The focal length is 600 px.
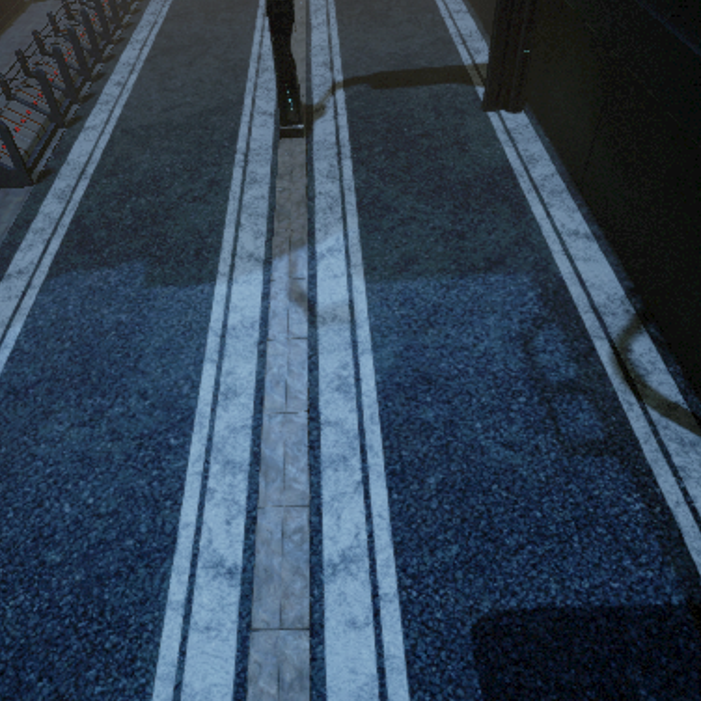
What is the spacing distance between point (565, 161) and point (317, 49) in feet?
25.0

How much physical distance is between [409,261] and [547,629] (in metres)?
5.34

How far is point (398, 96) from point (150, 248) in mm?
6676

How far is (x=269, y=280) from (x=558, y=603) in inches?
223

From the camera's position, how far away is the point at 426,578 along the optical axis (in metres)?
5.82

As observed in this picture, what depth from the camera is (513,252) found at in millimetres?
9177

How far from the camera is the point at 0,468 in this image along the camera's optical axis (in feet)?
22.1

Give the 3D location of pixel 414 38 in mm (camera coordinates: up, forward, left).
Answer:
(7847, 15151, -1558)

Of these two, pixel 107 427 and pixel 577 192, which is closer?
pixel 107 427

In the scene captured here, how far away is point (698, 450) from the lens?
6754 millimetres

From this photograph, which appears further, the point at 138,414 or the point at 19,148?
the point at 19,148

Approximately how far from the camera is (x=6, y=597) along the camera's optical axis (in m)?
5.72

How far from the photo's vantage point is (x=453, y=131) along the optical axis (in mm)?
11798

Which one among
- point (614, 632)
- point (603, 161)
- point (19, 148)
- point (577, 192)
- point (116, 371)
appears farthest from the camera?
point (19, 148)

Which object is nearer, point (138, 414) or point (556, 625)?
point (556, 625)

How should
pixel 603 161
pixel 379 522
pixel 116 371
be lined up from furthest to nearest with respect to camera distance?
1. pixel 603 161
2. pixel 116 371
3. pixel 379 522

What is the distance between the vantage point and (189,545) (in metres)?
6.07

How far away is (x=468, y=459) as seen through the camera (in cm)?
672

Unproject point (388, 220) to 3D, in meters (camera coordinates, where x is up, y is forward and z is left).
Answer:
(2.13, 9.85, -0.59)

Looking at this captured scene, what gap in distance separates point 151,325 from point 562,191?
23.0ft

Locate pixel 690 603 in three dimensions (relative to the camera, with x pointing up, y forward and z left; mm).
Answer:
(-2283, 5651, -3048)

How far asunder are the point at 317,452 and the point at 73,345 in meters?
3.92

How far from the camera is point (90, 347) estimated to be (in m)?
8.06
